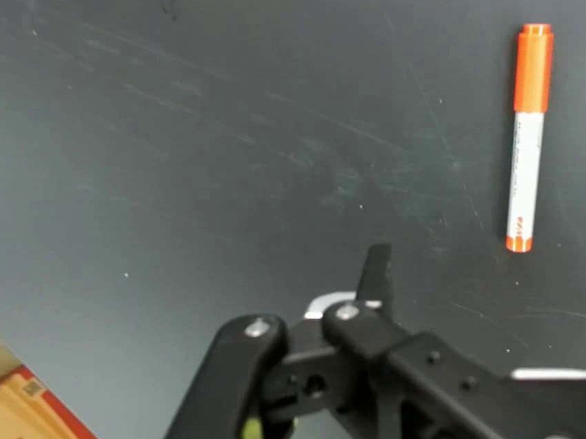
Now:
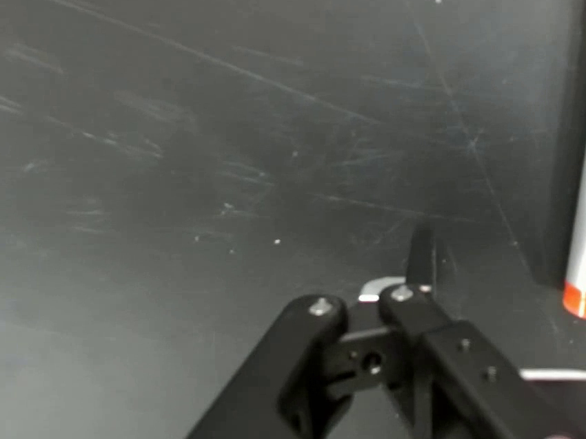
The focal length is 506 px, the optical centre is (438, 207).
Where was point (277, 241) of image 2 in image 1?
[362, 207]
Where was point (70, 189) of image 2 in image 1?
[270, 177]
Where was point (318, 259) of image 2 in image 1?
[380, 216]
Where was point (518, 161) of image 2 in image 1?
[477, 173]
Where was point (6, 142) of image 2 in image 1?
[245, 155]
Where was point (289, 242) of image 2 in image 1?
[367, 207]
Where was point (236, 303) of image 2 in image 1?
[339, 236]
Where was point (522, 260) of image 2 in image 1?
[480, 222]
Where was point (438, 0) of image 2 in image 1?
[441, 101]
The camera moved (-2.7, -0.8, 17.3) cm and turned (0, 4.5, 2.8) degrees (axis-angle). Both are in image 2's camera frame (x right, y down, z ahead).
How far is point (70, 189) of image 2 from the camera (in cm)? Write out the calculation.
Match in image 1: (270, 177)
Lens distortion: small
Without the rotation = (270, 177) rotated by (0, -4.5, -2.8) degrees = (223, 186)
Disparity in x = 223 − 70 = 153 px
Pixels from centre = 223 − 438 = -215 px
Depth = (focal length × move right − pixels from centre × move ahead) / disparity = (506 × (-2.7) − (-215) × 17.3) / 153 = (-1366.2 − (-3719.5)) / 153 = 2353.3 / 153 = 15.4 cm
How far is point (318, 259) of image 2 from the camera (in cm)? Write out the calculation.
Match in image 1: (380, 216)
Lens distortion: small
Without the rotation = (380, 216) rotated by (0, -4.5, -2.8) degrees = (340, 220)
Disparity in y = 220 − 259 = -39 px
Pixels from centre = 220 − 207 = 13 px
Depth = (focal length × move down − pixels from centre × move ahead) / disparity = (506 × (-0.8) − 13 × 17.3) / (-39) = (-404.8 − 224.9) / (-39) = -629.7 / (-39) = 16.1 cm
